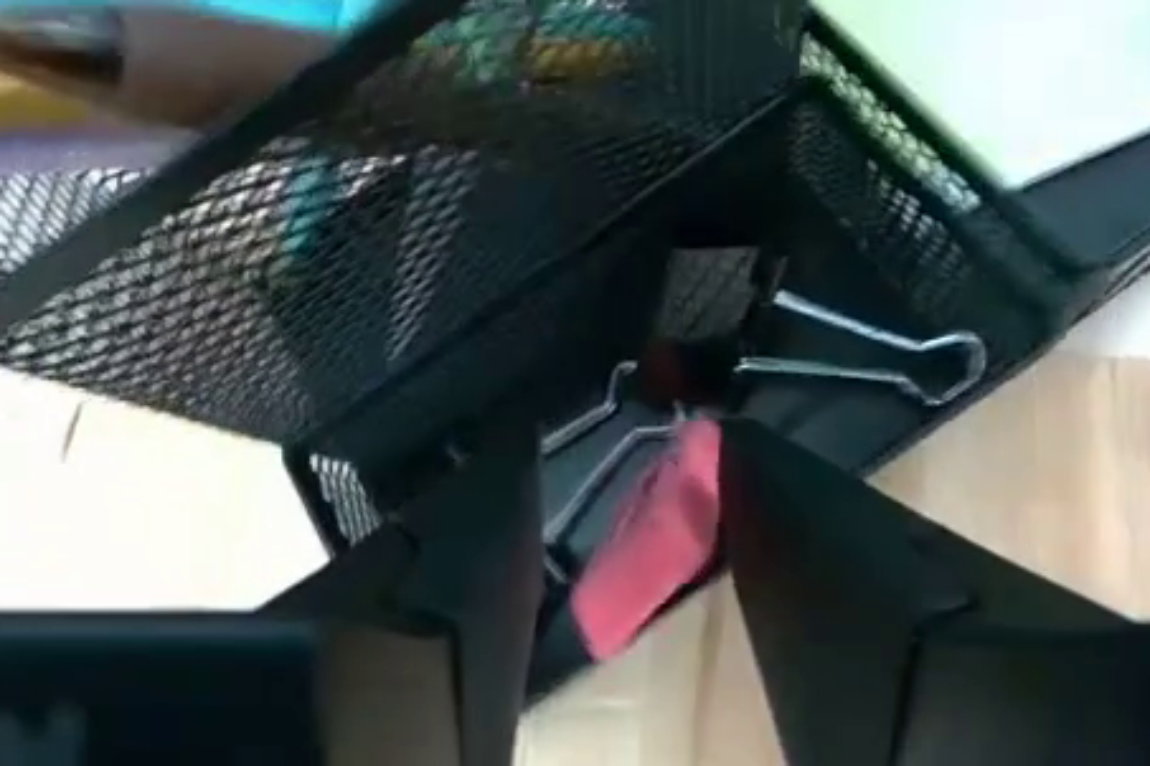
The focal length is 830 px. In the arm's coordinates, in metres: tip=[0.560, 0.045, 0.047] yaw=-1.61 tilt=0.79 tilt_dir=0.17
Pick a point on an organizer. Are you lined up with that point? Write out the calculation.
Organizer: pixel (201, 270)
Going straight down, the gripper lands at: (668, 516)
Offset right in the image ≈ -0.037 m
Offset up in the image ≈ 0.011 m
Image right, in the arm's axes = (cos(yaw), sin(yaw)) = (cos(-1.61), sin(-1.61)) = (-0.039, -0.999)
Image up, in the arm's axes = (-sin(yaw), cos(yaw)) = (0.999, -0.039)
Move = offset right * image right + offset up * image up = -0.037 * (-0.039, -0.999) + 0.011 * (0.999, -0.039) = (0.012, 0.037) m
Goal = tip + move = (0.560, 0.045) + (0.012, 0.037) = (0.572, 0.082) m
Length of the move = sqrt(0.012^2 + 0.037^2) = 0.039 m
Lined up (within 0.02 m)? 0.039 >= 0.02, so no
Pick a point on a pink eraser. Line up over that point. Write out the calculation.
Pink eraser: pixel (648, 544)
Going straight down, the gripper lands at: (668, 516)
Offset right in the image ≈ 0.001 m
Offset up in the image ≈ -0.012 m
Image right, in the arm's axes = (cos(yaw), sin(yaw)) = (cos(-1.61), sin(-1.61)) = (-0.039, -0.999)
Image up, in the arm's axes = (-sin(yaw), cos(yaw)) = (0.999, -0.039)
Move = offset right * image right + offset up * image up = 0.001 * (-0.039, -0.999) + (-0.012) * (0.999, -0.039) = (-0.012, -0.001) m
Goal = tip + move = (0.560, 0.045) + (-0.012, -0.001) = (0.548, 0.044) m
Length of the move = sqrt((-0.012)^2 + (-0.001)^2) = 0.012 m
Lined up before moving (within 0.02 m)? 0.012 < 0.02, so yes
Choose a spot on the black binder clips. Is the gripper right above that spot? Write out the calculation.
Black binder clips: pixel (859, 361)
Going straight down, the gripper lands at: (668, 516)
Offset right in the image ≈ 0.035 m
Offset up in the image ≈ 0.024 m
Image right, in the arm's axes = (cos(yaw), sin(yaw)) = (cos(-1.61), sin(-1.61)) = (-0.039, -0.999)
Image up, in the arm's axes = (-sin(yaw), cos(yaw)) = (0.999, -0.039)
Move = offset right * image right + offset up * image up = 0.035 * (-0.039, -0.999) + 0.024 * (0.999, -0.039) = (0.023, -0.036) m
Goal = tip + move = (0.560, 0.045) + (0.023, -0.036) = (0.583, 0.009) m
Length of the move = sqrt(0.023^2 + (-0.036)^2) = 0.043 m
Lined up (within 0.02 m)? 0.043 >= 0.02, so no
